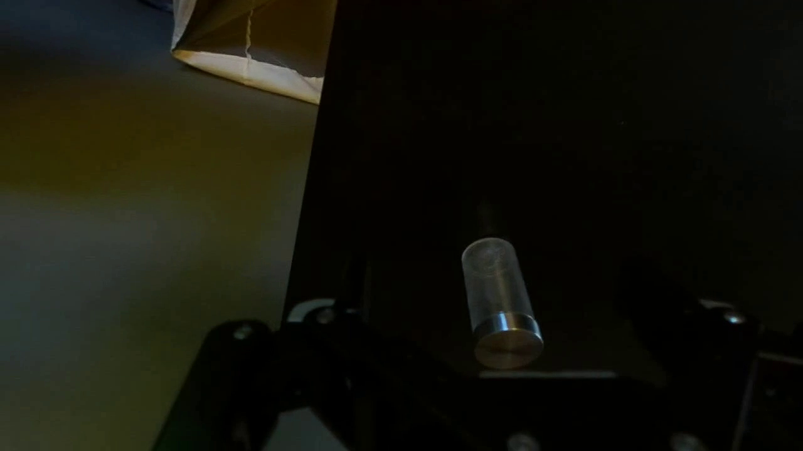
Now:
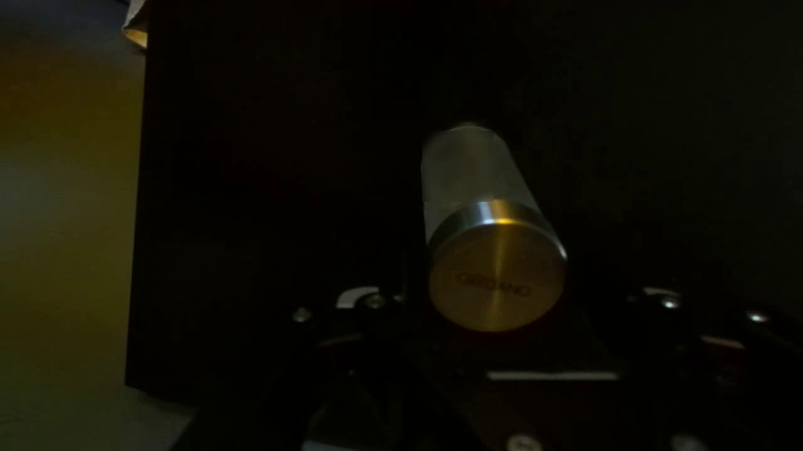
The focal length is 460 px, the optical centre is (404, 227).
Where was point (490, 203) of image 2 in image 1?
[506, 316]
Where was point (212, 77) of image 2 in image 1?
[338, 224]
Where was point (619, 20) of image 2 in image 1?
[574, 184]
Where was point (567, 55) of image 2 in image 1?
[544, 201]
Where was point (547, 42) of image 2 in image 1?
[532, 196]
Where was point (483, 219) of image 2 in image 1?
[503, 327]
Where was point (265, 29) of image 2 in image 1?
[370, 201]
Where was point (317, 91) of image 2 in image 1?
[398, 226]
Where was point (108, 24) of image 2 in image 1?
[153, 43]
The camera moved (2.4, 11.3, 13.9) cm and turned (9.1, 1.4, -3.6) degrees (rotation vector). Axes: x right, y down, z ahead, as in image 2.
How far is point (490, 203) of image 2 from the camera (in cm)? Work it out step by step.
Same point in image 1: (506, 316)
Lens distortion: small
Corrected for the turn = (506, 316) rotated by (-9.1, -1.4, 3.6) degrees = (490, 400)
Disparity in y = 400 - 203 = 197 px
Pixels from centre = 400 - 227 = 173 px
Depth = (focal length · move down - pixels from centre · move ahead) / disparity = (460 · 11.3 - 173 · 13.9) / 197 = (5198 - 2404.7) / 197 = 2793.3 / 197 = 14.2 cm
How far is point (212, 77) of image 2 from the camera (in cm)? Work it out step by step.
Same point in image 1: (338, 224)
Lens distortion: small
Corrected for the turn = (338, 224) rotated by (-9.1, -1.4, 3.6) degrees = (324, 293)
Disparity in y = 293 - 77 = 216 px
Pixels from centre = 293 - 227 = 66 px
Depth = (focal length · move down - pixels from centre · move ahead) / disparity = (460 · 11.3 - 66 · 13.9) / 216 = (5198 - 917.4) / 216 = 4280.6 / 216 = 19.8 cm
